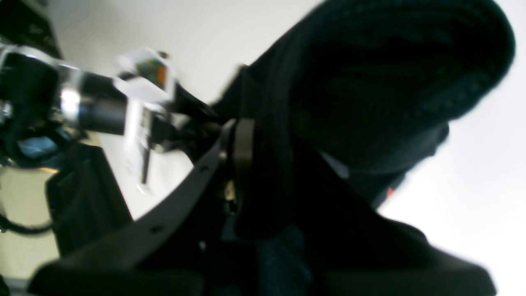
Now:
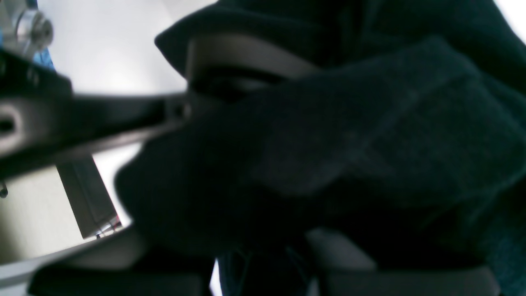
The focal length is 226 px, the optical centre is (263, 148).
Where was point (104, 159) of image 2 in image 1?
[135, 204]
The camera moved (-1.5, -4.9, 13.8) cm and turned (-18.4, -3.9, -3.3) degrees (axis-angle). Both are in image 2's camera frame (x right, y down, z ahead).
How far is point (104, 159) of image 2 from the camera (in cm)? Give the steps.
Match in image 1: (135, 204)
Lens distortion: small
Without the rotation = (135, 204) rotated by (18.4, 3.9, 3.3) degrees = (156, 123)
Shift in x = 156 - 104 = 52 px
Pixels from centre = 156 - 263 = -107 px
Depth = (focal length * move right - pixels from centre * move ahead) / shift = (226 * (-1.5) - (-107) * 13.8) / 52 = (-339 - (-1476.6)) / 52 = 1137.6 / 52 = 21.9 cm
